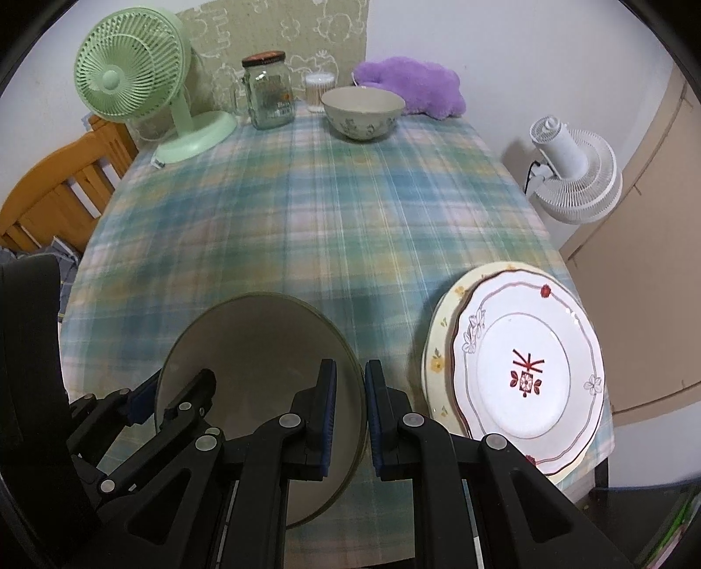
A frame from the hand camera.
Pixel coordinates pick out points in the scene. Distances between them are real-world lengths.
Input: how far between point [411, 150] and point [130, 208]
Output: approx 45.0 centimetres
Input: Tell me how far into the scene point [439, 263] sits, measured from the camera.
Output: 26.5 centimetres, roughly.
Input: What's the camera's distance to point [227, 136]?
Output: Close to 38.0 centimetres.
Input: I'm checking: point [386, 495] further than 40 centimetres from the camera? Return a boolean.
Output: false
Input: Quick one: depth of point [353, 78]?
Output: Estimated at 39.0 centimetres.
Input: point [411, 150] further than 80 centimetres from cam
Return a boolean.
Output: false
